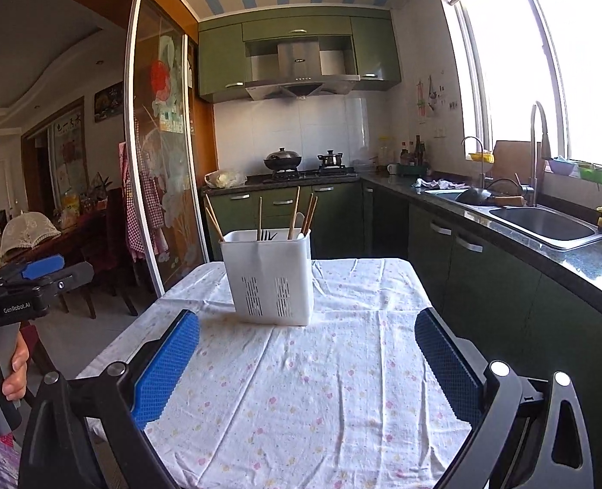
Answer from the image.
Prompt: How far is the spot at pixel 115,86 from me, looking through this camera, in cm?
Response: 209.4 centimetres

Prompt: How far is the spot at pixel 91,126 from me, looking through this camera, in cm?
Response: 222.8 centimetres

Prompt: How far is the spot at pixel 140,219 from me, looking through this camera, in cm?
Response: 115.0 centimetres

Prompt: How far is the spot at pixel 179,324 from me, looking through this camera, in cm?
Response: 9.8 centimetres

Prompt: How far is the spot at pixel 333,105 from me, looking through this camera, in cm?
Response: 231.6 centimetres

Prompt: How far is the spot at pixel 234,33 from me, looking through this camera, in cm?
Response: 170.6 centimetres

